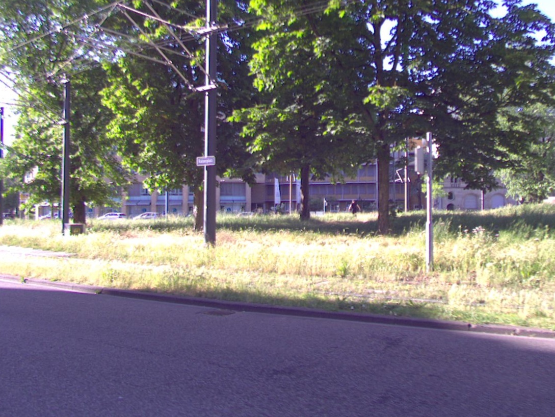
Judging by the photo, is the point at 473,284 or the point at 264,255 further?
the point at 264,255

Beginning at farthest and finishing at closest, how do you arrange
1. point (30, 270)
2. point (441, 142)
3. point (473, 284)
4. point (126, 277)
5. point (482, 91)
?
1. point (482, 91)
2. point (441, 142)
3. point (30, 270)
4. point (126, 277)
5. point (473, 284)

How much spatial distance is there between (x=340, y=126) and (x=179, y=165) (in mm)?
9117

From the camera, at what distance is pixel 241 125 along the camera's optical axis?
2000 cm

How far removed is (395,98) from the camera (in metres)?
13.5

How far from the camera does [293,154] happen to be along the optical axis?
17.2 meters

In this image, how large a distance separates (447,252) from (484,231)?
3.55 metres

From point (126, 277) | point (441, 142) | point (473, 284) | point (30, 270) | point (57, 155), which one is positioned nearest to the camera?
point (473, 284)

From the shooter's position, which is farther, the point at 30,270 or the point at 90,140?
the point at 90,140

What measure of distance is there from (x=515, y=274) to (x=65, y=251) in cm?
1651

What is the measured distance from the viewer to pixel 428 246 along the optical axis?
484 inches

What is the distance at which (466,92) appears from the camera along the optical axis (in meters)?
15.1

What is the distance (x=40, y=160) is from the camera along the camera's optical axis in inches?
1112

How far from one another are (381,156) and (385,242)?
118 inches

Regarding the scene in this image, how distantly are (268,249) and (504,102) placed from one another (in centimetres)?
739

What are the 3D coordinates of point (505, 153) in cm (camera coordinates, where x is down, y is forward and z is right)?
(-147, 1353, 635)

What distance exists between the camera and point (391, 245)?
14.0m

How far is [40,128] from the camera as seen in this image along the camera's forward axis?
1062 inches

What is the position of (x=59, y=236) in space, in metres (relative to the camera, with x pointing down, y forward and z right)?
(1.15, 23.02, -9.26)

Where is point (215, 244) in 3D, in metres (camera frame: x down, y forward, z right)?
(1.07, 15.93, -1.86)

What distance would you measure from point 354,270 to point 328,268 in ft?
2.97

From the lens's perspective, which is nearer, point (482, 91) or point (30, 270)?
point (30, 270)

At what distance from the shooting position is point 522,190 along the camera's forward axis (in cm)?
5572
